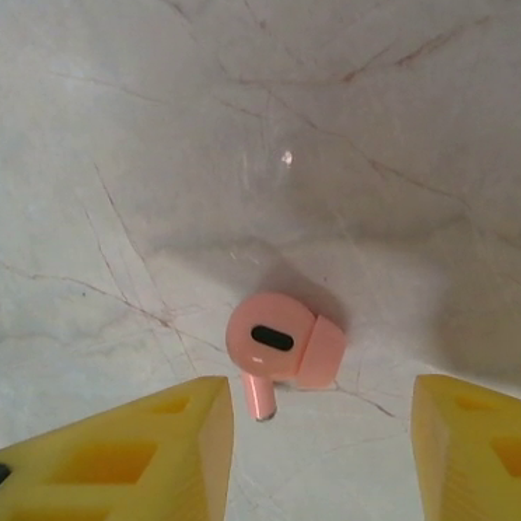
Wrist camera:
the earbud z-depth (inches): 4
